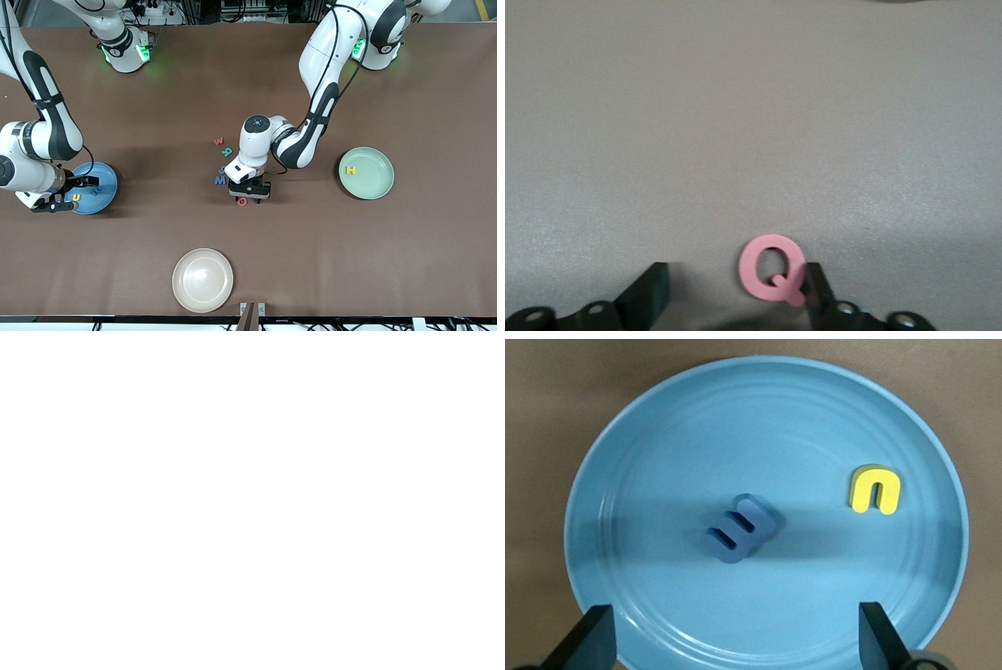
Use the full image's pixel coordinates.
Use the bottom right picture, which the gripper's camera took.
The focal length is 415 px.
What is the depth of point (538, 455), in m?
0.210
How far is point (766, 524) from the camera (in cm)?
21.2
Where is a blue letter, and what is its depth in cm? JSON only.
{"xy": [742, 526], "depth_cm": 21.4}
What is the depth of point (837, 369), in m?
0.176
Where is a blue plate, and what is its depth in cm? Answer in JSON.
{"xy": [635, 467], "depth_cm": 20.4}
